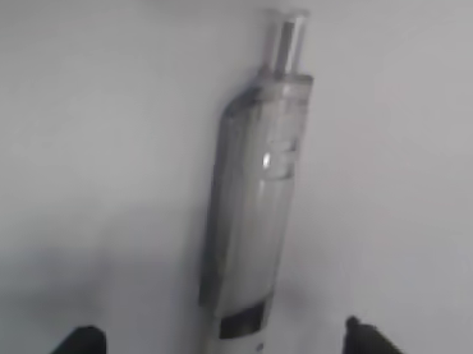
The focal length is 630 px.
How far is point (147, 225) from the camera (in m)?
0.124
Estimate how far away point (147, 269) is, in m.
0.126
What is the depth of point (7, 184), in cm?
12.1
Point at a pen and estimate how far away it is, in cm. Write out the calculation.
Pixel: (253, 266)
Edges: (205, 238), (282, 252)
Size in pixels = √((282 - 205)² + (252 - 238)²) = 78 px
True size ≈ 1.5 cm
Depth = focal length × true size / size in pixels = 630 × 1.5 / 78 = 12.1 cm
